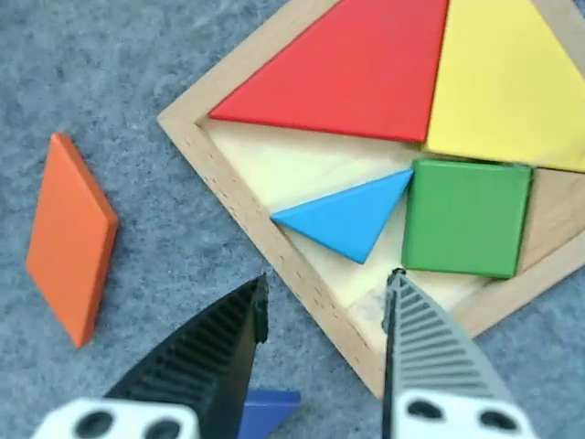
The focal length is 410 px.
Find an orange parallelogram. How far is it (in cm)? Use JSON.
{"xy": [72, 238], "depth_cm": 13.9}
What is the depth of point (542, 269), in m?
0.13
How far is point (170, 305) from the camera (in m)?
0.15
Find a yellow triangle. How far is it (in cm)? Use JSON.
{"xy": [507, 82], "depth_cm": 12.1}
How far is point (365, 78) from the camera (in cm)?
12.4
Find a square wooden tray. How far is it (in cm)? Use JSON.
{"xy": [239, 219], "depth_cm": 14.0}
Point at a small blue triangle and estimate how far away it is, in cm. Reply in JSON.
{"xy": [352, 219], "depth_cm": 13.2}
